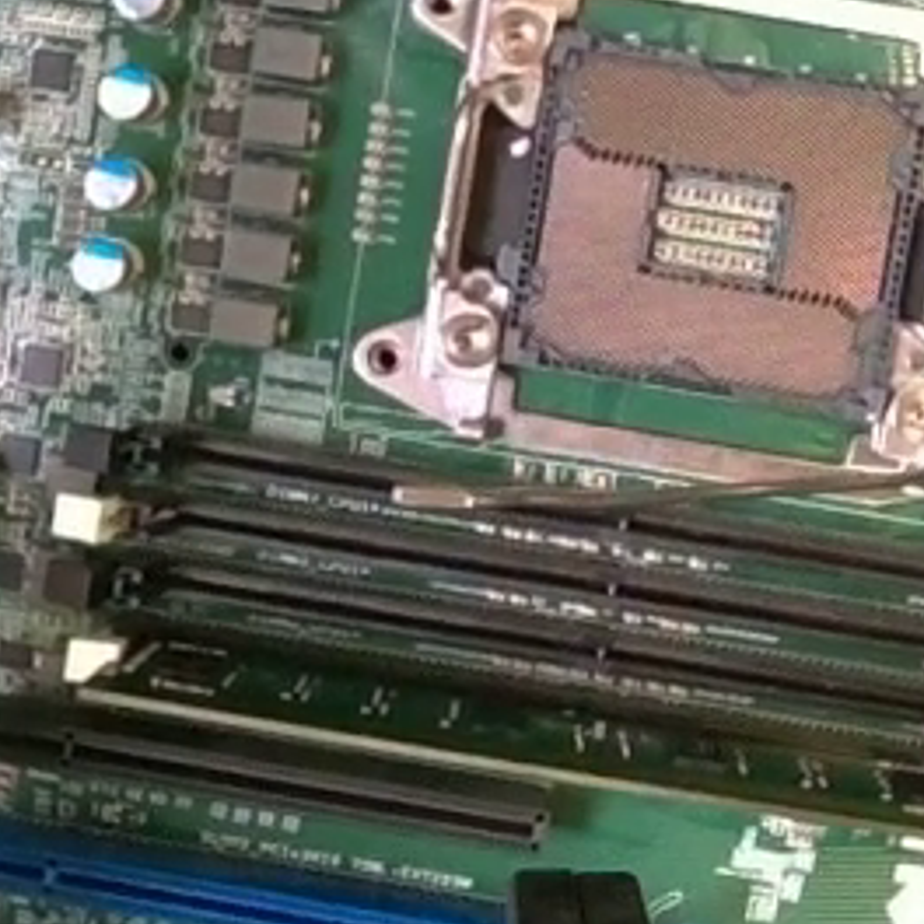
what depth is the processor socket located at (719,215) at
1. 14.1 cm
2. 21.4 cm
2. 21.4 cm
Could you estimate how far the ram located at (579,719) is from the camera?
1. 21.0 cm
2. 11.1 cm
1. 21.0 cm
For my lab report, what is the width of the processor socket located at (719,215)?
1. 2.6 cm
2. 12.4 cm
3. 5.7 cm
3. 5.7 cm
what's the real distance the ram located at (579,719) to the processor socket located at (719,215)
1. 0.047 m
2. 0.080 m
2. 0.080 m
